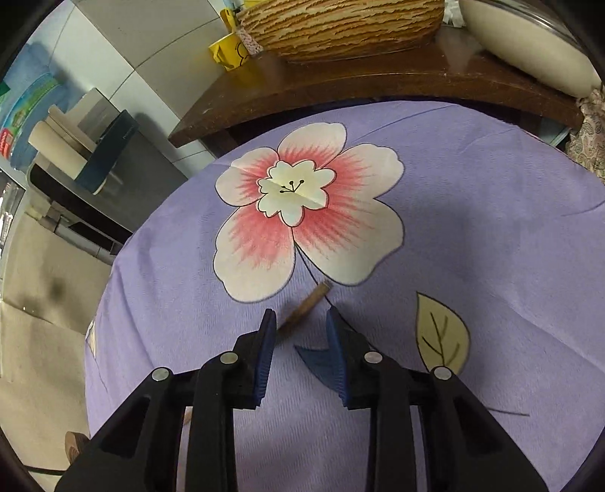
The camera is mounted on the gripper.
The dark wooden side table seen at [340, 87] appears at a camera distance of 25 cm.
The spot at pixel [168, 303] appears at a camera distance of 17 cm.
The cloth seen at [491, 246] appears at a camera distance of 10 cm.
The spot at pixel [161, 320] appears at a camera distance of 17 cm.
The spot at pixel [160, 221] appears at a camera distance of 22 cm.
